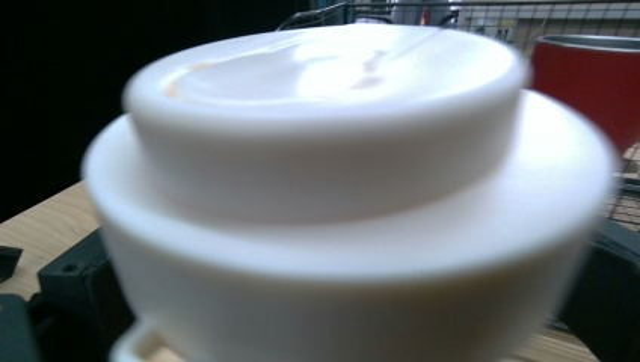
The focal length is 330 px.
**At which pixel can you see the red cup, and how far away, in cm?**
586,83, 20.9 cm

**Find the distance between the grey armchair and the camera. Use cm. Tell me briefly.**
There isn't a grey armchair in this view.

